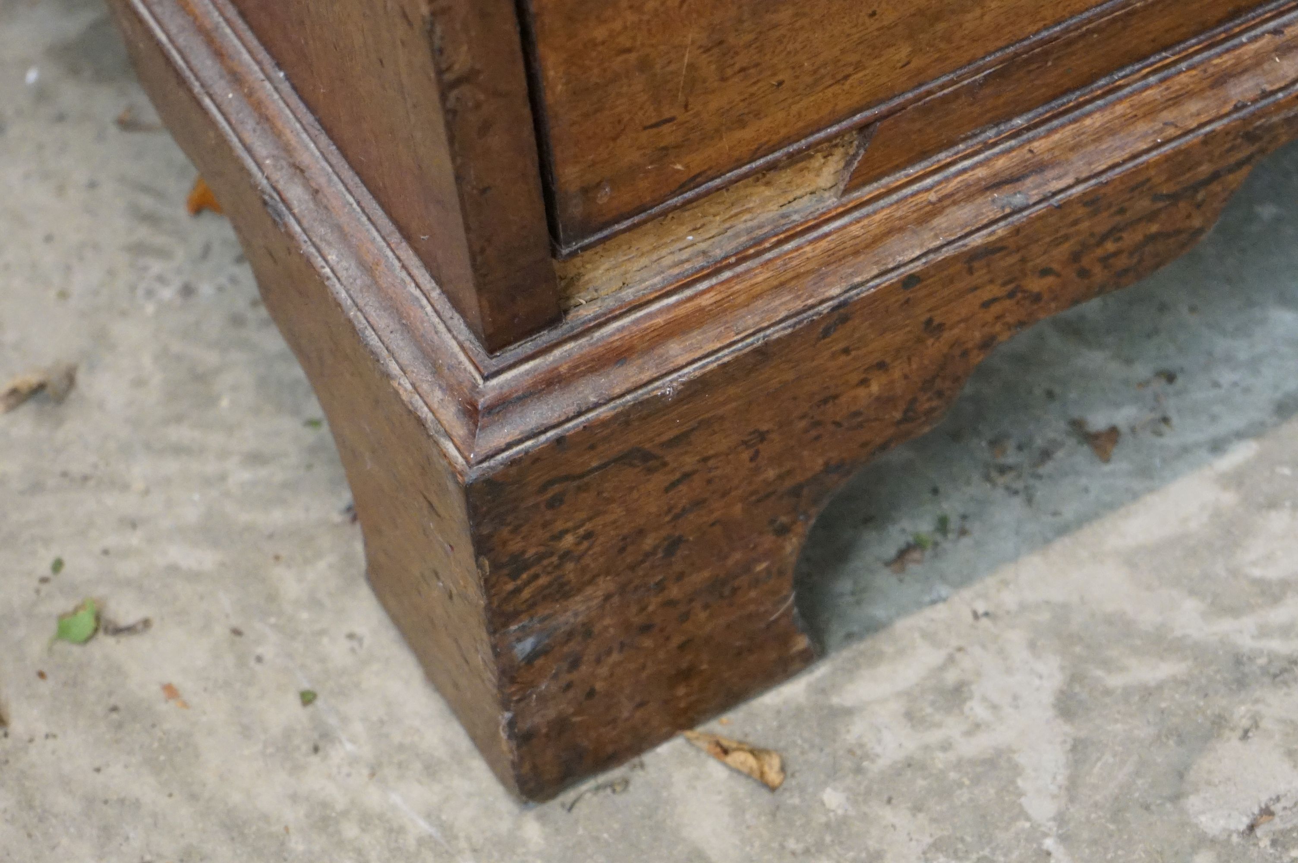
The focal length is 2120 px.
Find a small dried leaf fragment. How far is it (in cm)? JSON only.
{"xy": [741, 757], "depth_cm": 61.7}
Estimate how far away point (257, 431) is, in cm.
69.7
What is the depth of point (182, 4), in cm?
56.6
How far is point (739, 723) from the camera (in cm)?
62.7
